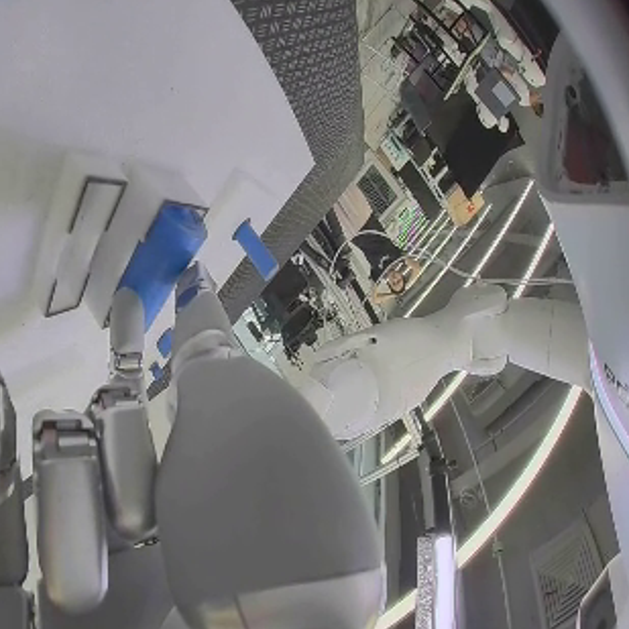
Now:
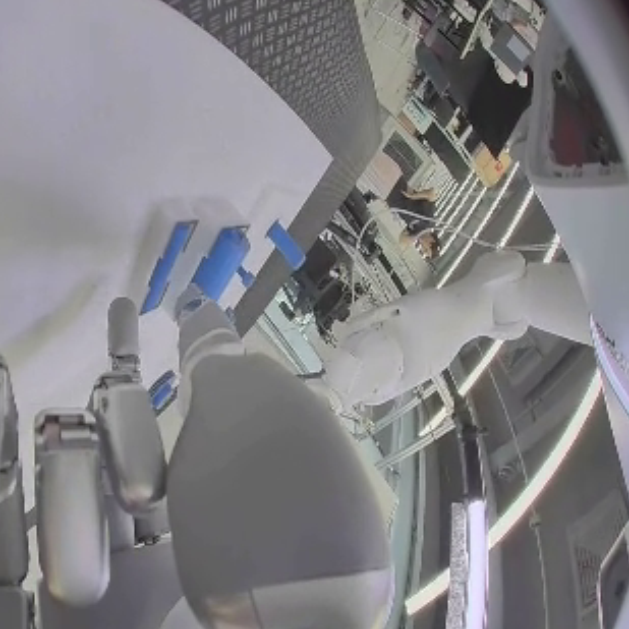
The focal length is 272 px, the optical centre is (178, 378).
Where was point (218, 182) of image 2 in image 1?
[169, 143]
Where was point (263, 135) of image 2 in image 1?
[235, 96]
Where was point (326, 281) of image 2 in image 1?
[296, 305]
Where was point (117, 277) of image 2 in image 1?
[14, 256]
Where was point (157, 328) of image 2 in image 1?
[92, 334]
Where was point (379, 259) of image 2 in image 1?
[352, 285]
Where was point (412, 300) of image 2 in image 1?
[388, 328]
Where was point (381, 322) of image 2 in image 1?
[355, 350]
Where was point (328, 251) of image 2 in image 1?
[299, 275]
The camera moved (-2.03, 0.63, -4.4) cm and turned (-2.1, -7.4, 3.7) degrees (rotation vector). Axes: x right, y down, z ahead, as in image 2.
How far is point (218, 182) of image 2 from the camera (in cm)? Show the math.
Match in image 1: (169, 143)
Lens distortion: too large to triangulate
Depth by eye ~ 14.4 cm
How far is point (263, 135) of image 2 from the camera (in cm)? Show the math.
Match in image 1: (235, 96)
Lens distortion: too large to triangulate
Depth by eye ~ 14.0 cm
